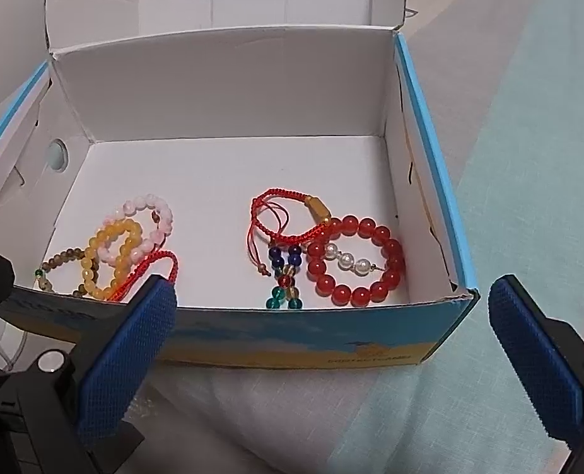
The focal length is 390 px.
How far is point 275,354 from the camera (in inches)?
8.62

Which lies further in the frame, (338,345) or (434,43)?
(434,43)

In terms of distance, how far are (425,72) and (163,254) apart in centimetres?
37.3

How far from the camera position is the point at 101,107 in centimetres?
35.2

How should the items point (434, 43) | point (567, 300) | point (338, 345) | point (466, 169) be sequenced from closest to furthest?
point (338, 345)
point (567, 300)
point (466, 169)
point (434, 43)

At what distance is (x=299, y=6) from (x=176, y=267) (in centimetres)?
38.6

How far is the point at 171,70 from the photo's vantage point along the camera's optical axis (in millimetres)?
318

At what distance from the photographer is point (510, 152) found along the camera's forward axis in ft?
1.135

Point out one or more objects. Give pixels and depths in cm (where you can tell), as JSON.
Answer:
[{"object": "yellow bead bracelet", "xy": [109, 251]}, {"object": "blue-green bead strand", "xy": [286, 273]}, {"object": "red bead bracelet", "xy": [358, 261]}, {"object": "red cord bracelet", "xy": [282, 210]}, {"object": "open cardboard box", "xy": [226, 78], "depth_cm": 32.3}]

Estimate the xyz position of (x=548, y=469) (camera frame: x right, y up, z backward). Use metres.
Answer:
(0.167, -0.173, -0.191)

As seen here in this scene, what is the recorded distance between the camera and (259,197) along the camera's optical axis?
329mm

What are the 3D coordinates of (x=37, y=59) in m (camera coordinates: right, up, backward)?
(-0.708, 0.434, -0.804)

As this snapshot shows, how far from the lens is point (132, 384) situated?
87 mm

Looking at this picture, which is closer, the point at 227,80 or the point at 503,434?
the point at 503,434

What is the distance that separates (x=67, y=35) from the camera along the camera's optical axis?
318mm

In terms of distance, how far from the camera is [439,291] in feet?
0.647

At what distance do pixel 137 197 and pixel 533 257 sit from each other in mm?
354

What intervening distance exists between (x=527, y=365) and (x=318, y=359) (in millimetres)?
161
